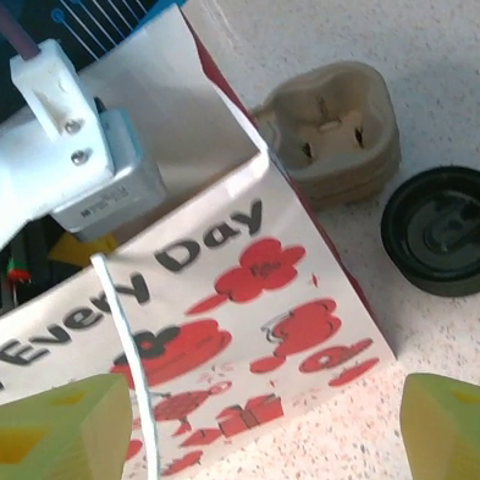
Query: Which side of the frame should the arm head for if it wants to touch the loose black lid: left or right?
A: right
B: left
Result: A
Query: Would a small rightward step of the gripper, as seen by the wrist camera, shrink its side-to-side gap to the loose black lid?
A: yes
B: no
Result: A
